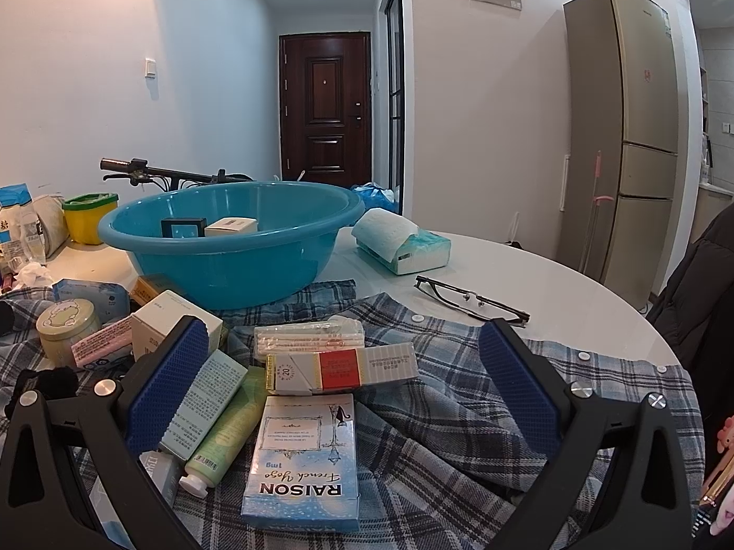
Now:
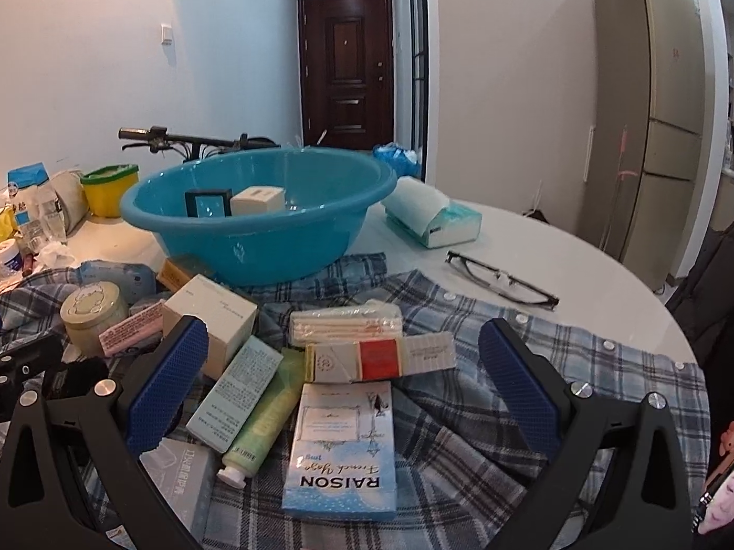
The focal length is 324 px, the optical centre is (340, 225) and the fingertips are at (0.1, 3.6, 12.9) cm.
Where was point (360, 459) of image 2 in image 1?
[320, 467]
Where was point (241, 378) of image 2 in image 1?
[205, 388]
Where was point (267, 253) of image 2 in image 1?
[237, 276]
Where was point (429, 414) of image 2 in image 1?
[395, 427]
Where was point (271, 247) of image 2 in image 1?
[241, 270]
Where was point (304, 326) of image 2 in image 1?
[267, 340]
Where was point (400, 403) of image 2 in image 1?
[365, 417]
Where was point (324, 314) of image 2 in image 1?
[286, 329]
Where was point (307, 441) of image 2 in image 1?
[267, 450]
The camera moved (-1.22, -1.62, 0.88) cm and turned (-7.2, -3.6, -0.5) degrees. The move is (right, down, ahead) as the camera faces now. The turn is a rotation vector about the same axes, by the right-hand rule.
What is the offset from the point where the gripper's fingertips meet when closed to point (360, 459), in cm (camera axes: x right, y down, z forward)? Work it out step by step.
In image 1: (320, 467)
Lens distortion: large, but it has little effect on this depth
With the camera's turn undone = (320, 467) rotated by (7.2, 3.6, 0.5) degrees = (339, 408)
Disparity in y = 408 - 459 = -51 px
Pixels from centre = 408 - 225 = 183 px
Depth = (focal length * move down - pixels from centre * move ahead) / disparity = (324 * (-1.62) - 183 * 0.88) / (-51) = (-524.88 - 161.04) / (-51) = -685.92 / (-51) = 13.4 cm
Right of the camera ≈ 1.0 cm
Down from the camera ≈ 12.0 cm
From the fingertips = (right, down, depth) - fingertips = (1.0, 12.0, 13.4) - (0.1, 3.6, 12.9) = (0.9, 8.4, 0.5) cm
Would the fingertips close on that exact spot? no
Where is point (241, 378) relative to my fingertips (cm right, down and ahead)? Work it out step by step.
In image 1: (205, 388)
Lens distortion: too large to triangulate
Estimated depth ≈ 17.7 cm
Right of the camera ≈ -6.1 cm
Down from the camera ≈ 9.4 cm
From the fingertips = (right, down, depth) - fingertips = (-6.1, 9.4, 17.7) - (0.1, 3.6, 12.9) = (-6.2, 5.8, 4.8) cm
Would the fingertips close on that exact spot? no
